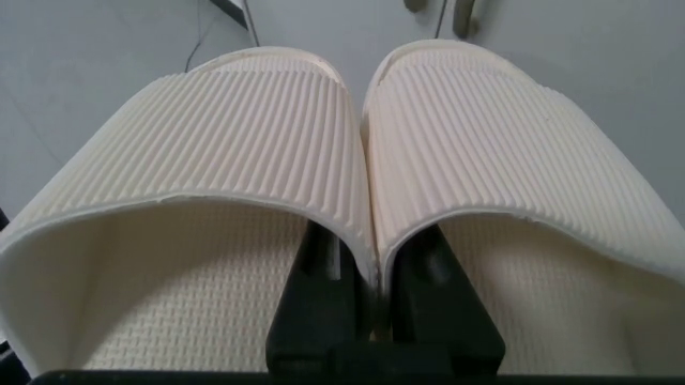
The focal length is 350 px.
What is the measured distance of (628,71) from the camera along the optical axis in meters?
0.18

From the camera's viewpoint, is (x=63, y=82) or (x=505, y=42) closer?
(x=505, y=42)

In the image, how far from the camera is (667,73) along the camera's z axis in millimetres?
168

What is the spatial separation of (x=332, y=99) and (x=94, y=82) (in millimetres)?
1345

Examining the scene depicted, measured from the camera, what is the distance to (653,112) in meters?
0.18

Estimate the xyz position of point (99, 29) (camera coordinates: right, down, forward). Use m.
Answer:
(-0.870, -0.585, 1.245)

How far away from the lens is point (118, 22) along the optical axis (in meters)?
1.25

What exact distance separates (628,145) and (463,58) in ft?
0.39

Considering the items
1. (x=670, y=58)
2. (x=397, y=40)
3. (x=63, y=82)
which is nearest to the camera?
(x=670, y=58)

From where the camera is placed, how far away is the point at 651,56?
16.8 cm

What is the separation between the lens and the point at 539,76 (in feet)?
0.71

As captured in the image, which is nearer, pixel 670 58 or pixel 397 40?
pixel 670 58

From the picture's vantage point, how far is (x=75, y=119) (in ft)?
3.62

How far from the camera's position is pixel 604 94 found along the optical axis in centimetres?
19.4

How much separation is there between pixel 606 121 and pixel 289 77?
18.8cm

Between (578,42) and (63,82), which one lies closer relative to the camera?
(578,42)

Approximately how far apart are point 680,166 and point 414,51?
160 mm

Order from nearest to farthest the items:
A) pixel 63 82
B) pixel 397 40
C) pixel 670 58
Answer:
pixel 670 58, pixel 397 40, pixel 63 82

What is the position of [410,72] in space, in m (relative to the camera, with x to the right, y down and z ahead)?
(0.030, -0.051, 0.150)

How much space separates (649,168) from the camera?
0.20 m

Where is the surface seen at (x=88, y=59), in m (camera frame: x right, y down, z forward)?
(-0.870, -0.457, 1.193)

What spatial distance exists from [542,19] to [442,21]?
0.07 meters

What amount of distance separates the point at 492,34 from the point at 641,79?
0.274 feet
